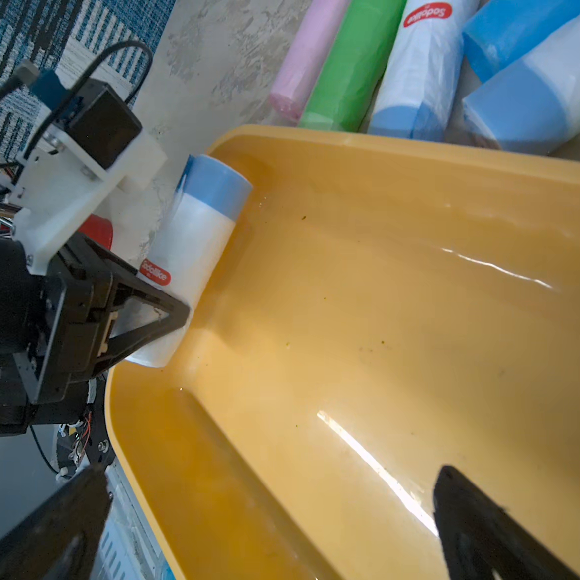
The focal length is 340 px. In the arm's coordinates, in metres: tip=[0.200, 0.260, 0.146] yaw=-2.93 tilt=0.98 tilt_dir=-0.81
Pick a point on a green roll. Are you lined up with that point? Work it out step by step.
Green roll: at (353, 66)
Going straight down, the gripper lands at: (412, 452)
Error right in the image ≈ -0.001 m
Error up in the image ≈ 0.246 m
Image right, in the arm's axes = (cos(yaw), sin(yaw)) = (cos(-2.93), sin(-2.93)) = (-0.978, -0.210)
Image up, in the arm's axes = (-sin(yaw), cos(yaw)) = (0.210, -0.978)
Move = error right × image right + error up × image up = -0.001 × (-0.978, -0.210) + 0.246 × (0.210, -0.978) = (0.053, -0.240) m
New position = tip + move = (0.200, 0.260) + (0.053, -0.240) = (0.253, 0.020) m
Distance to move = √(0.053² + (-0.240)²) = 0.246 m
Lined up (within 0.02 m)? 0.246 ≥ 0.02, so no
